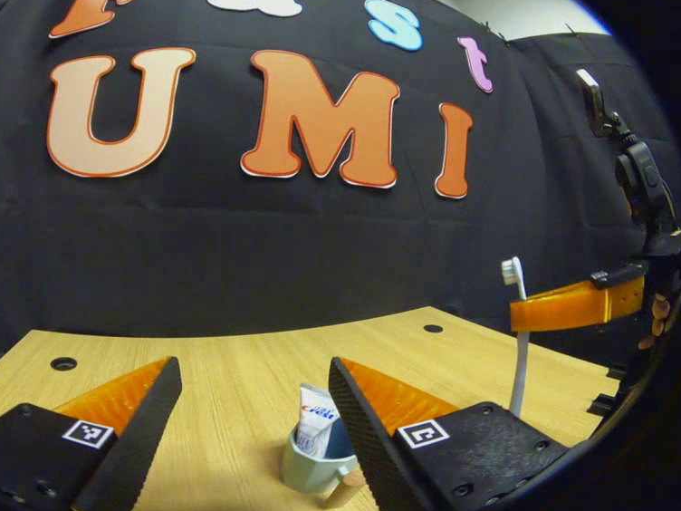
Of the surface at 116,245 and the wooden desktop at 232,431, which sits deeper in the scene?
the surface at 116,245

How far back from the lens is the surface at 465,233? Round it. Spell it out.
eighty-eight centimetres

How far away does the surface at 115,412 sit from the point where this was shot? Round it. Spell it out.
seven centimetres

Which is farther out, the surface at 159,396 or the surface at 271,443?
the surface at 271,443

